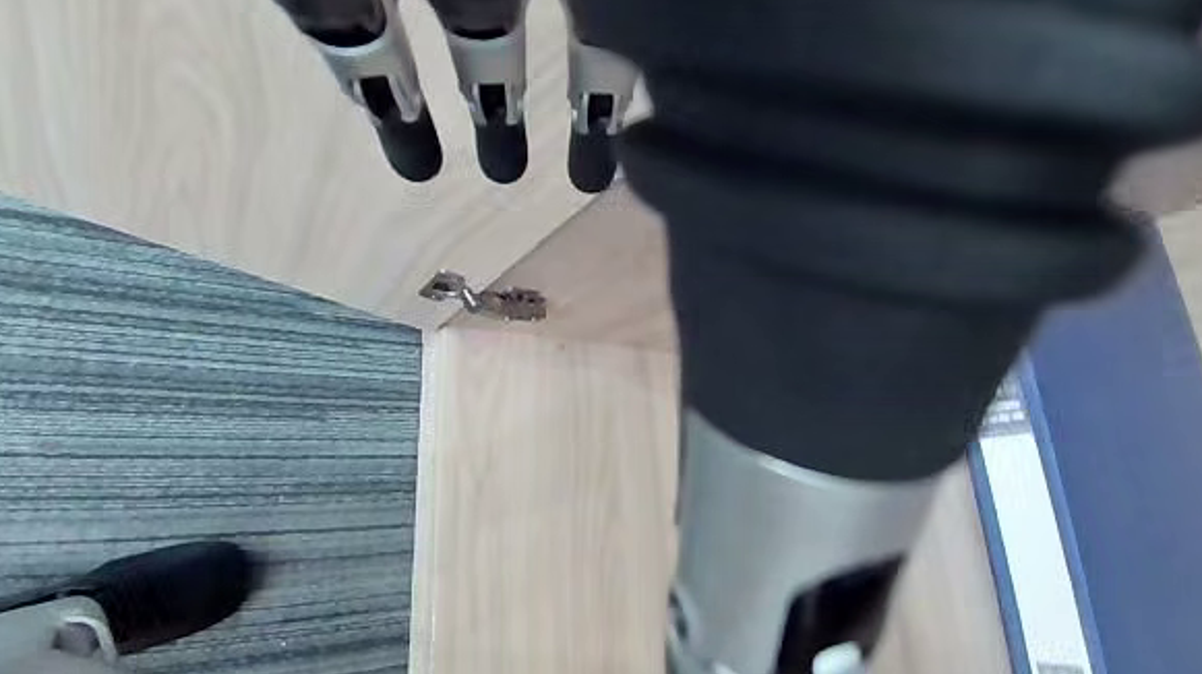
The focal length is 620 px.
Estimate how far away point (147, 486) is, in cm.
49.5
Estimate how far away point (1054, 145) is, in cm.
4.6
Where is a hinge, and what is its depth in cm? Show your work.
Pixel: (518, 302)
Edge pixels: (427, 284), (546, 311)
Apparent size = sqrt((546 - 427)^2 + (311 - 284)^2) = 122 px
True size ≈ 9.9 cm
Distance from the camera = focal length * true size / apparent size = 620 * 9.9 / 122 = 50.3 cm
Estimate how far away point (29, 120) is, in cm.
35.1
